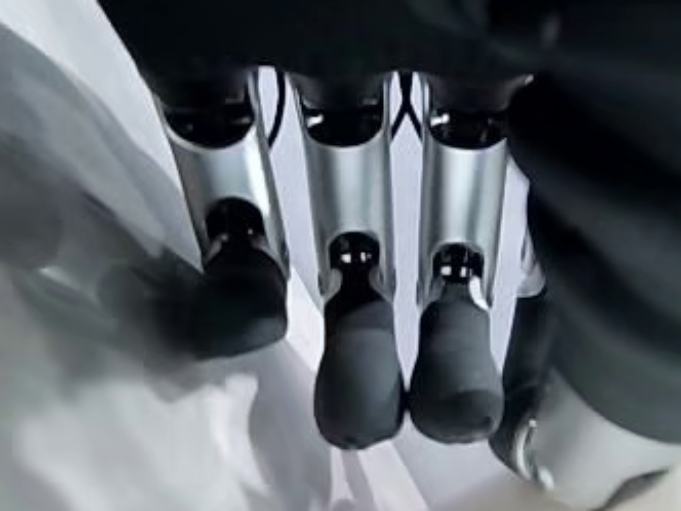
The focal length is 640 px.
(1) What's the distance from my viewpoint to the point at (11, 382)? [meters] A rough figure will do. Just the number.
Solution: 0.07
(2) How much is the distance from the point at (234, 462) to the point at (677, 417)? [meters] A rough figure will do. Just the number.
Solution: 0.07
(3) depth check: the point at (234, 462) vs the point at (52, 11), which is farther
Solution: point at (52, 11)
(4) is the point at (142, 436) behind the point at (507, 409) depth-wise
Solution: No.
